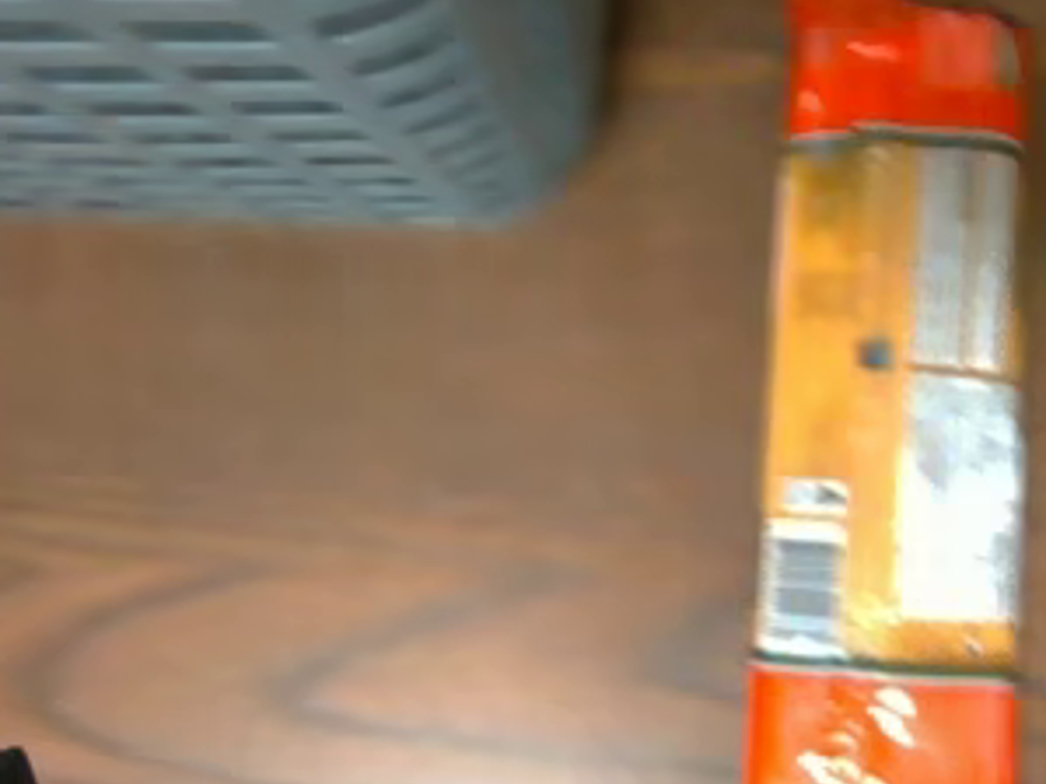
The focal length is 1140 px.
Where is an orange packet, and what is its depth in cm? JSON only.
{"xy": [883, 701], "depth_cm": 36.6}
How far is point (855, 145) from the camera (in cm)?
39.3
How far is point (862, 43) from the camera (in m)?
0.400
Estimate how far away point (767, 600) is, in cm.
37.9
